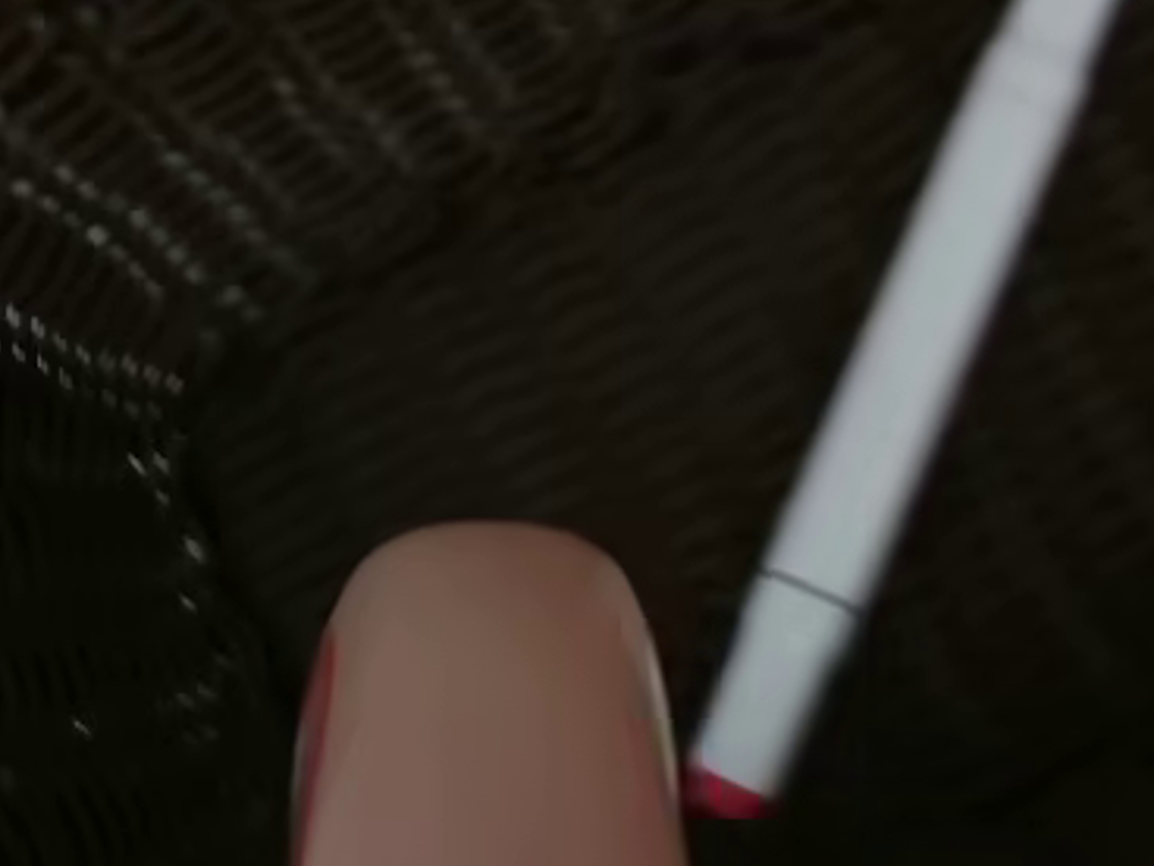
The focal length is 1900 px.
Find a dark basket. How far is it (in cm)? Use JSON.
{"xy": [255, 199], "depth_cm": 31.5}
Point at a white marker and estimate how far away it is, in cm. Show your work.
Pixel: (1001, 145)
Edges: (865, 324), (966, 367)
Size in pixels = sqrt((966 - 865)**2 + (367 - 324)**2) = 110 px
True size ~ 1.7 cm
Distance = focal length * true size / size in pixels = 1900 * 1.7 / 110 = 29.4 cm
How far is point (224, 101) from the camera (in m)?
0.295
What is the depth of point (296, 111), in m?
0.301
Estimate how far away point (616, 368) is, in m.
0.321
